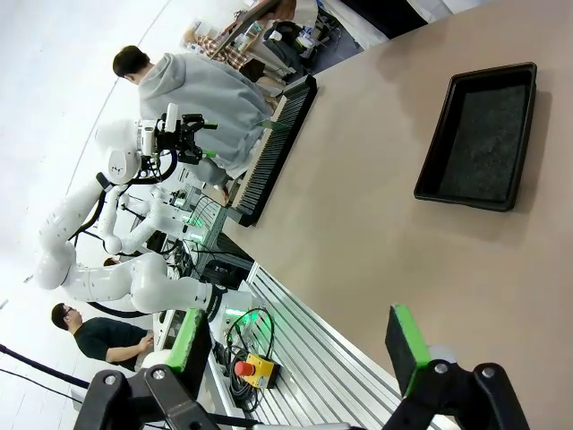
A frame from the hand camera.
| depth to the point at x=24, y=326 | 9 feet |
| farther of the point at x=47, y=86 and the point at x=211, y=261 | The point at x=47, y=86 |
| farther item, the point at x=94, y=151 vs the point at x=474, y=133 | The point at x=94, y=151 |
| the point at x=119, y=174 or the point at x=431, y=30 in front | The point at x=431, y=30 |
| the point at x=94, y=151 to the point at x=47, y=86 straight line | 5 feet |
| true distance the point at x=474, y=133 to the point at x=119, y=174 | 3 feet |
